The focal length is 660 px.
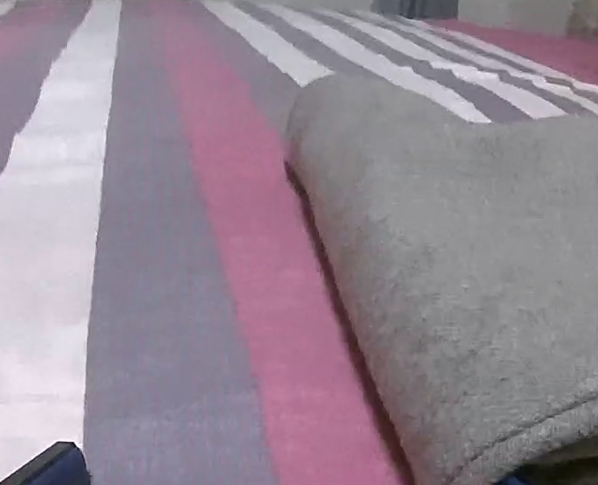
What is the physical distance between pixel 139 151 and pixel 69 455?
0.266m

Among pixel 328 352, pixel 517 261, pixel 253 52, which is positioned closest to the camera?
pixel 517 261

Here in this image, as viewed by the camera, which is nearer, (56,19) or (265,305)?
(265,305)

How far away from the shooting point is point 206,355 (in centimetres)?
19.8

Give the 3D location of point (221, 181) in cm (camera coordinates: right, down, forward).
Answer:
(-3.9, -3.2, 33.7)

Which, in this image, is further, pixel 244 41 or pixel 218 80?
pixel 244 41

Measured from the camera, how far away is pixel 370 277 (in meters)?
0.180

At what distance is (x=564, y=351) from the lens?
0.129 metres

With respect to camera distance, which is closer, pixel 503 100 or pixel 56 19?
pixel 503 100

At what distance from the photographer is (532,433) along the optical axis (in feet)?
0.373

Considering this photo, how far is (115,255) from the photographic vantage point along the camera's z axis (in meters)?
0.249

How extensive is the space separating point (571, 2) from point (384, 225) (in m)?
2.060

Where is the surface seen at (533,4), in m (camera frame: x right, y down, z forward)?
(0.822, -0.845, 2.116)

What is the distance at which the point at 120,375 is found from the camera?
18.3 cm

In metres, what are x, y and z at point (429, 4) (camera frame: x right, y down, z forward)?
(0.426, -0.776, 2.024)

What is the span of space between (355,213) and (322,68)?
486 mm

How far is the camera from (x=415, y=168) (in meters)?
0.218

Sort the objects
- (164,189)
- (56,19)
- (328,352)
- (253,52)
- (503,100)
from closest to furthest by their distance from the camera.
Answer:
1. (328,352)
2. (164,189)
3. (503,100)
4. (253,52)
5. (56,19)

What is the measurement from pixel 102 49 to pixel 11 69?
0.430 ft

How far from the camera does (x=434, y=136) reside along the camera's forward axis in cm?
24.1

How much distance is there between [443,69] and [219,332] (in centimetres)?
59.4

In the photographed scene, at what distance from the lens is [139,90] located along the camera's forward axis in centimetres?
50.3

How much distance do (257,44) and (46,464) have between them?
2.275 feet
